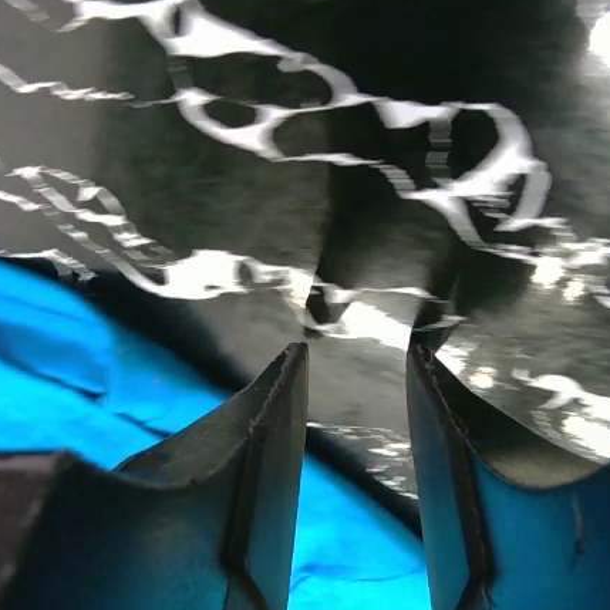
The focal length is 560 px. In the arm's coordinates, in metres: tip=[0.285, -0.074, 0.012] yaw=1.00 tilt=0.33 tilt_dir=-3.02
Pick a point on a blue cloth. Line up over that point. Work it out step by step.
Blue cloth: pixel (17, 368)
Where the gripper would land: (359, 347)
Offset right in the picture ~ -0.111 m
Offset up in the picture ~ -0.021 m
Picture right, in the arm's axes = (cos(yaw), sin(yaw)) = (cos(1.00), sin(1.00)) = (0.540, 0.841)
Picture up, in the arm's axes = (-sin(yaw), cos(yaw)) = (-0.841, 0.540)
Move = offset right * picture right + offset up * picture up = -0.111 * (0.540, 0.841) + (-0.021) * (-0.841, 0.540) = (-0.042, -0.105) m
New position = tip + move = (0.285, -0.074) + (-0.042, -0.105) = (0.243, -0.179) m
Length of the move = sqrt((-0.042)**2 + (-0.105)**2) = 0.113 m
Lined up already (within 0.02 m)? 0.113 >= 0.02, so no
